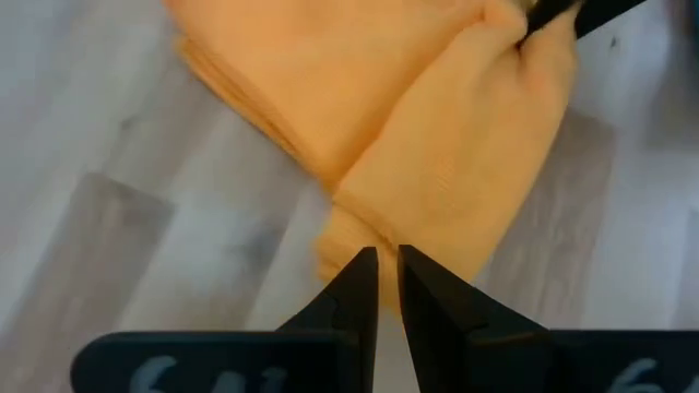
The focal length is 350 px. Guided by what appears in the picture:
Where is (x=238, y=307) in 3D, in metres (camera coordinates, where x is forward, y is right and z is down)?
(0.136, -0.044, 0.041)

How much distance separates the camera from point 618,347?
0.113 feet

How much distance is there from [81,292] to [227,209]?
0.060 metres

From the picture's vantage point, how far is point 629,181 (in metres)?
0.172

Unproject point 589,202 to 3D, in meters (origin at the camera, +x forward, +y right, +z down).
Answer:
(0.166, 0.112, 0.001)

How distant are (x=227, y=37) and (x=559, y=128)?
160 mm

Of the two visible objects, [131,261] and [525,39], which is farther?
[525,39]

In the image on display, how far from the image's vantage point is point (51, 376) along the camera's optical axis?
4.83 inches

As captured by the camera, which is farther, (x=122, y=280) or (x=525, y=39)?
(x=525, y=39)

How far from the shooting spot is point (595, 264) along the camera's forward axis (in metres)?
0.160

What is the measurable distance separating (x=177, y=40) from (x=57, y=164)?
7.0cm

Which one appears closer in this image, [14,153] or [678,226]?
[14,153]

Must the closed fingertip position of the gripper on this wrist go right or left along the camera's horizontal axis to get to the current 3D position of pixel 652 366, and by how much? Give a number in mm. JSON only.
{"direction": "right", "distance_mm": 20}

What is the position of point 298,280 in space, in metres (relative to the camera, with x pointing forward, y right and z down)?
(0.141, -0.021, 0.032)

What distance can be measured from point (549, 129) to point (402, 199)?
7.7 centimetres

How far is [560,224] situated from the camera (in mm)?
162

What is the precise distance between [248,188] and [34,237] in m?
0.080

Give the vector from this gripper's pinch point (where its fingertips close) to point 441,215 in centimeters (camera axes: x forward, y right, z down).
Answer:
(2.4, 2.3, -1.3)

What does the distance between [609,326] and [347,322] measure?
0.152 meters

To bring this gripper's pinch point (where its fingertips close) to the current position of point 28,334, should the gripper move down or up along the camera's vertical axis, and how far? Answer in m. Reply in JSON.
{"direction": "down", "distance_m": 0.029}

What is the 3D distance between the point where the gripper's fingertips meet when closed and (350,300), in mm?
42

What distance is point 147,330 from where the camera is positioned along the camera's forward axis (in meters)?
0.130

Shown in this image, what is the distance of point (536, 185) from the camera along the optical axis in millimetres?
164

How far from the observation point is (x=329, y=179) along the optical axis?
0.142 m

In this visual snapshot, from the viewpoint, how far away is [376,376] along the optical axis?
137 mm
